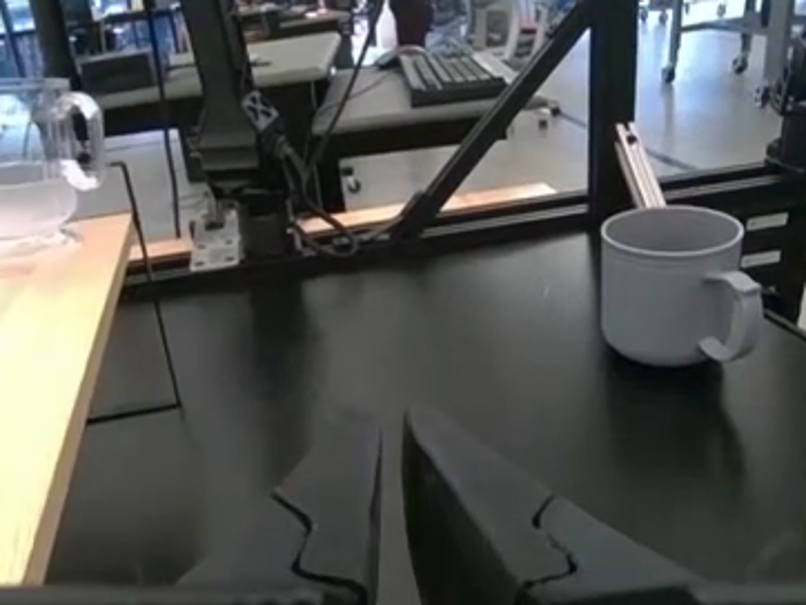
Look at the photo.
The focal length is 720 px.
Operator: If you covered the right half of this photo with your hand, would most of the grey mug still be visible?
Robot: no
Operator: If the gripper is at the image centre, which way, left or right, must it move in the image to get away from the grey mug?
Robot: left
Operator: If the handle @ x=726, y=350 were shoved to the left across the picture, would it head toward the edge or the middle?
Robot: the middle
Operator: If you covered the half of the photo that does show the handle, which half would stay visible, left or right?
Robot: left
